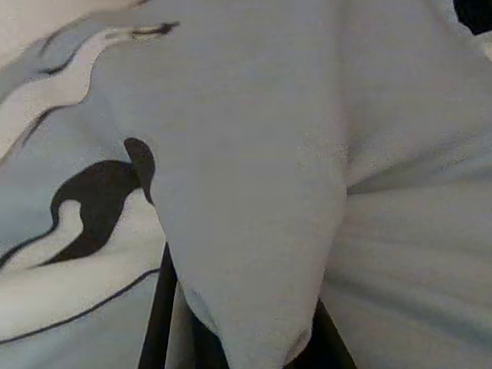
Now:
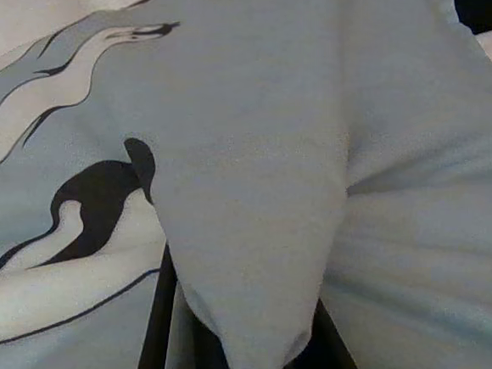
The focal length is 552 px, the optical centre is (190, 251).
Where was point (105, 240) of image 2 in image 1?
moved
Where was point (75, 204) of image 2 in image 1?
moved
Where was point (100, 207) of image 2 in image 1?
moved
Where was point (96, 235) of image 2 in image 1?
moved
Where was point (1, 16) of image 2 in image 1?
out of view
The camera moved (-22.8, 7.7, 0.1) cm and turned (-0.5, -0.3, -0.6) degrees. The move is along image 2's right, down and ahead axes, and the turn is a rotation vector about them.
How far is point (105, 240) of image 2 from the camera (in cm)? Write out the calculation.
In image 1: it moved, so can't triangulate
Estimated depth ≈ 15.9 cm
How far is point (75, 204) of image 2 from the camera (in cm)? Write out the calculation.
In image 1: it moved, so can't triangulate
Estimated depth ≈ 17.4 cm
